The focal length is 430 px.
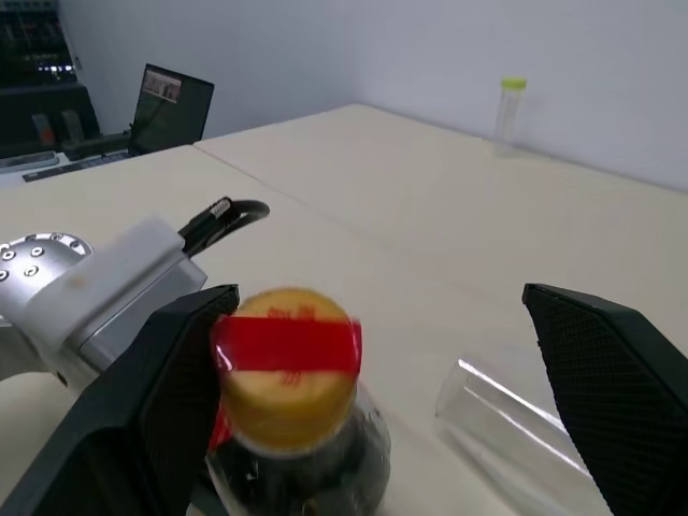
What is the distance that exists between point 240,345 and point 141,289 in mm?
77

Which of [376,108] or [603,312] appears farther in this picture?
[376,108]

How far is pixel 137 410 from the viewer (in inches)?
2.26

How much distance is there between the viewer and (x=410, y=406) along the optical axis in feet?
0.885

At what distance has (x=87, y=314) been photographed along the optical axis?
13.0 centimetres

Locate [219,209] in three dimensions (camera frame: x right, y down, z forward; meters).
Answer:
(-0.059, -0.024, 0.211)

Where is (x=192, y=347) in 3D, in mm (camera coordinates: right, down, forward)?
(-25, 16, 74)

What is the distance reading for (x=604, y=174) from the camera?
585 millimetres

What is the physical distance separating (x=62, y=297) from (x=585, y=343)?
0.464 feet

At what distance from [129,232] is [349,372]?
10.3cm

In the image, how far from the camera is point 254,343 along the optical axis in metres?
0.085

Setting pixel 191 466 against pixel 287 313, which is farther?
pixel 287 313

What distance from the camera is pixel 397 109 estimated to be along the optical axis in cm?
81.1

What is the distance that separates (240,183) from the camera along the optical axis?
1.866ft

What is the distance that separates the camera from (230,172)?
0.603m

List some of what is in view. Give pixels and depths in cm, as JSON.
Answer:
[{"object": "bottle", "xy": [284, 414], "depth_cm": 8.2}]

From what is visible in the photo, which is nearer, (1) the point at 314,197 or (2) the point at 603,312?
(2) the point at 603,312

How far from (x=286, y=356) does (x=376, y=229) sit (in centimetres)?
38.1
